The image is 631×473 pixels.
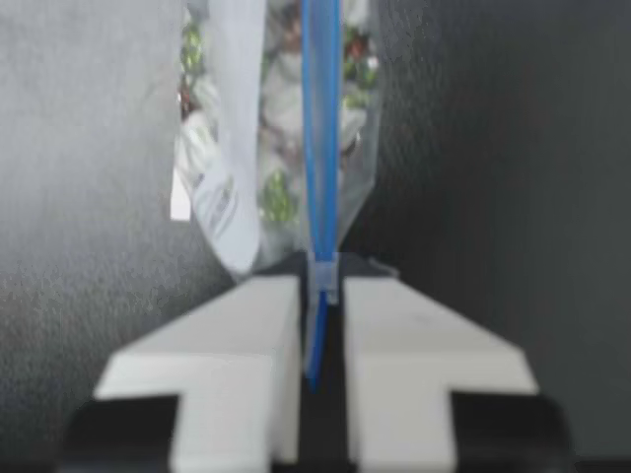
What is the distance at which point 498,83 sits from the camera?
26.3 cm

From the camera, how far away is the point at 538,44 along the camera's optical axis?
0.861 feet

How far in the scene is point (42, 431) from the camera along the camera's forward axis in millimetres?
268

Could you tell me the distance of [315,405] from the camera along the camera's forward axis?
275mm

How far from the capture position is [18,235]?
0.252m

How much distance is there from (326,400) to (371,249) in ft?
0.226

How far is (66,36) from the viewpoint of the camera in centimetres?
24.0

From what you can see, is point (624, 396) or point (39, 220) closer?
point (39, 220)

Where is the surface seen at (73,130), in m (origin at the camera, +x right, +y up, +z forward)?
(-0.094, 0.045, 0.246)

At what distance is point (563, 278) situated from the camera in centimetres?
28.3

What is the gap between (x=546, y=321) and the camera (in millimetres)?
286

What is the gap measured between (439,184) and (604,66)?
0.087 m

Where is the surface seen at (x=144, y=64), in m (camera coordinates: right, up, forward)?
(-0.065, 0.071, 0.244)

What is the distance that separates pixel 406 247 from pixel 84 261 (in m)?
0.135

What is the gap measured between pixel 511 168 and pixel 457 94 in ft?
0.132

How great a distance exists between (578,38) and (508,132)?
0.048 metres

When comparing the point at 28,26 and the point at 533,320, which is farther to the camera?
the point at 533,320

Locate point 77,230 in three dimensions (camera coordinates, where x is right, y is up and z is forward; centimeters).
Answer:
(-9.5, 0.6, 25.3)

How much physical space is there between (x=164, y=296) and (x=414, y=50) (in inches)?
5.69

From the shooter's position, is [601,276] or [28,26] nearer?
[28,26]

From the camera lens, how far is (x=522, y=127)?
0.878 feet
